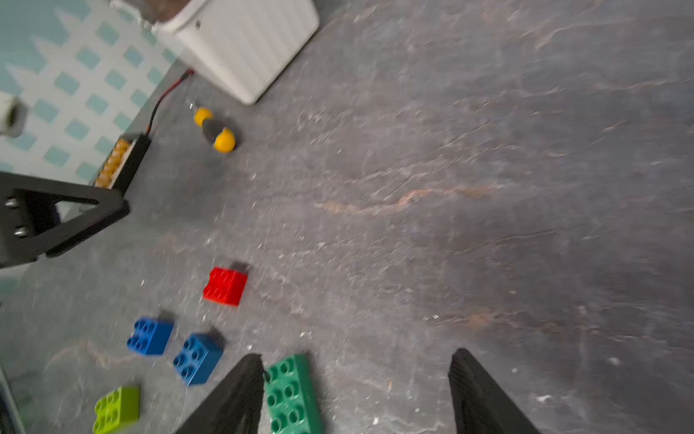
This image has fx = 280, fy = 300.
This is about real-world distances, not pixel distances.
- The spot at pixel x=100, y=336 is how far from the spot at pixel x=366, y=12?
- around 54.0cm
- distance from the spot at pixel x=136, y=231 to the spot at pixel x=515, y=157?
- around 49.4cm
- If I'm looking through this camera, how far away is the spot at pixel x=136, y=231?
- around 41.8cm
